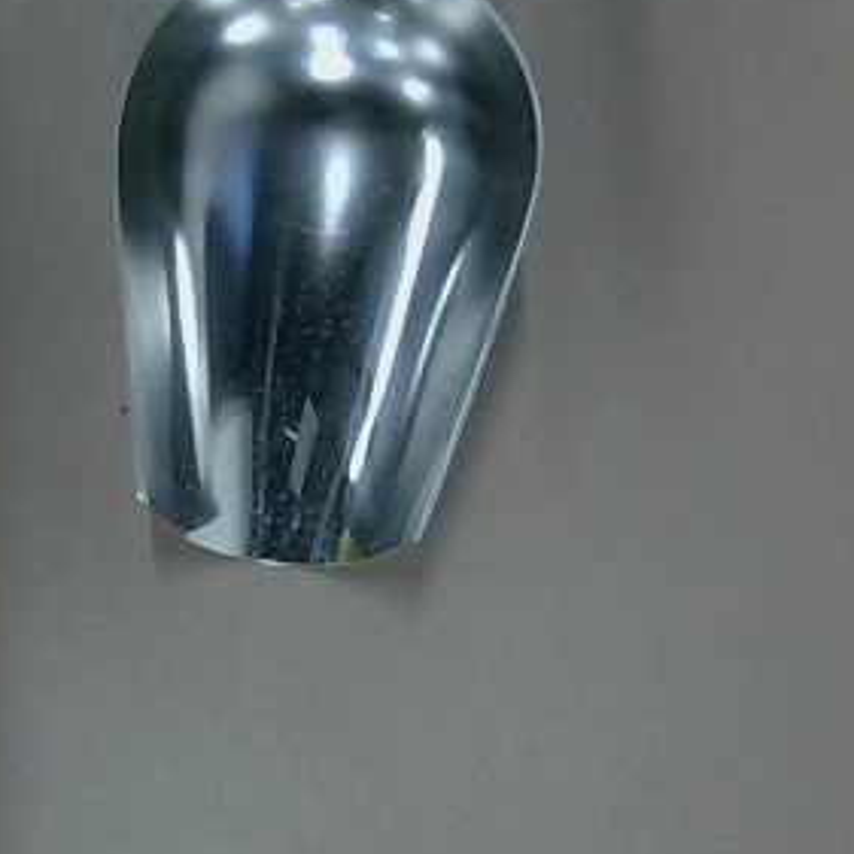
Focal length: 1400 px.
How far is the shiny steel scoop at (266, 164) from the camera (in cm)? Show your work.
Real size ≈ 9.8 cm
Endpoints: (117, 164), (539, 164)
Size in the image = 539 - 117 = 422 px
Depth = focal length · real size / size in the image = 1400 · 9.8 / 422 = 32.5 cm
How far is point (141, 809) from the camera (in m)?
0.366
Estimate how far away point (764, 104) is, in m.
0.366
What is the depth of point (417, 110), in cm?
32.3
